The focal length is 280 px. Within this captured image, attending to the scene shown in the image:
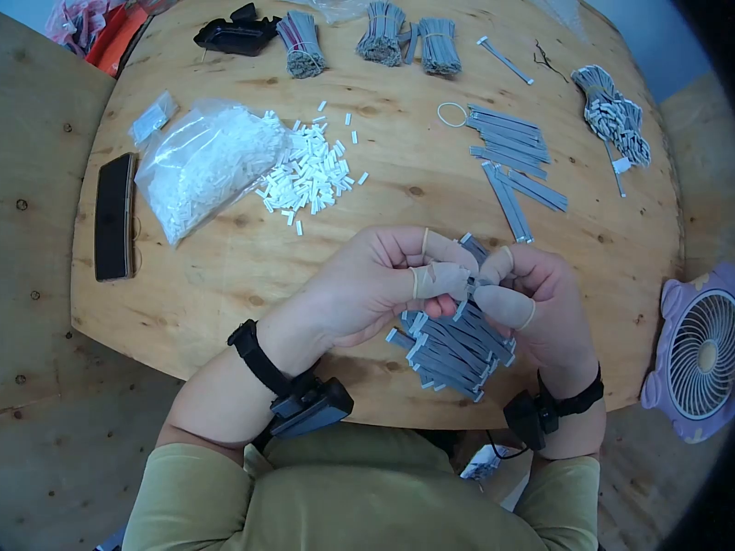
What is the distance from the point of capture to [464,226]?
25.8 cm

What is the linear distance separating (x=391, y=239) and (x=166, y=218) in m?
0.213

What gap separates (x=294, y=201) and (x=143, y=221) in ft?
0.636

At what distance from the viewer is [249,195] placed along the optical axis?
25.1 centimetres

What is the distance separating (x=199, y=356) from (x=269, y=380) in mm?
123

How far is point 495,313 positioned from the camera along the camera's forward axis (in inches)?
6.40

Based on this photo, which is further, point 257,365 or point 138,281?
point 138,281

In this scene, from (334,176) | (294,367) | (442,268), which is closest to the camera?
(442,268)

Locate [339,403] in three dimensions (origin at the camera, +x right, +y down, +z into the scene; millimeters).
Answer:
(-18, 95, 193)

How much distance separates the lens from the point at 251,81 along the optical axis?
0.820ft

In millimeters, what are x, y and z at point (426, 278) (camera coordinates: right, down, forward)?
(37, 2, 174)

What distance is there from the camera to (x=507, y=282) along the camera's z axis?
0.644ft

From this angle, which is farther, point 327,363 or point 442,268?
point 327,363

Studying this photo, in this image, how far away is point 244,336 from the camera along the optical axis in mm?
192

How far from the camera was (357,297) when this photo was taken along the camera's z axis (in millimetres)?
173

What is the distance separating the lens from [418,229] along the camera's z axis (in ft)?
0.609

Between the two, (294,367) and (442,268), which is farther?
(294,367)

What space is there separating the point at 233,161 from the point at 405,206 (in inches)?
6.43

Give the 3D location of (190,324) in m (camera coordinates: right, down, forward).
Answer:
(-0.188, 0.055, 0.257)

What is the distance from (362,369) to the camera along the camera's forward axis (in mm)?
261

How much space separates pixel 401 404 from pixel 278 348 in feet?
0.474

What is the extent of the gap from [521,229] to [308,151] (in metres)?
0.226

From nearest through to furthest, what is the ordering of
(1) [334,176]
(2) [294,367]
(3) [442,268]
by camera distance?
(3) [442,268], (2) [294,367], (1) [334,176]
